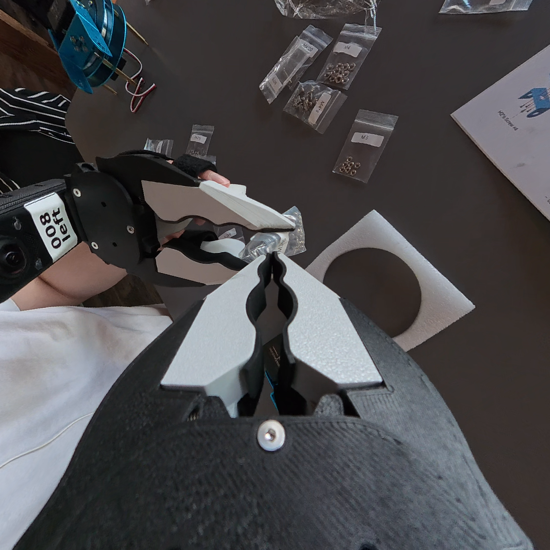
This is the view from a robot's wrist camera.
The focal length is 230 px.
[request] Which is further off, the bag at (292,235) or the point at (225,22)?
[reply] My answer is the point at (225,22).
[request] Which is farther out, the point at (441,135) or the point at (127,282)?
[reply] That would be the point at (127,282).
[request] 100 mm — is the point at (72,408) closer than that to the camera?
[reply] nope
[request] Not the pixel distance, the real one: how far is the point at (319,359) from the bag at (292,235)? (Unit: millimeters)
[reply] It's about 99 mm.
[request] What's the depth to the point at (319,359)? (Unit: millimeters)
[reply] Its depth is about 71 mm.
